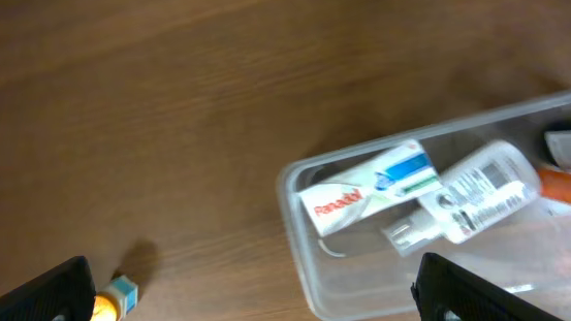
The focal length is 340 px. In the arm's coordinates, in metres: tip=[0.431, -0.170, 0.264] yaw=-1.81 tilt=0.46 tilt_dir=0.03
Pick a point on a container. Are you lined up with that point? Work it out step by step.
Container: at (527, 253)
Where the gripper would land: (289, 181)
Gap right in the picture ≈ 0.241 m
Gap up in the picture ≈ -0.069 m
Picture right, in the arm's axes = (cos(yaw), sin(yaw)) = (cos(-1.81), sin(-1.81)) = (-0.237, -0.972)
Picture up, in the arm's axes = (-sin(yaw), cos(yaw)) = (0.972, -0.237)
Move = gap right × picture right + gap up × picture up = 0.241 × (-0.237, -0.972) + (-0.069) × (0.972, -0.237) = (-0.124, -0.218) m
New position = tip + move = (0.431, -0.170) + (-0.124, -0.218) = (0.307, -0.388) m
Distance to move = √((-0.124)² + (-0.218)²) = 0.251 m
Lined up (within 0.02 m)? 0.251 ≥ 0.02, so no
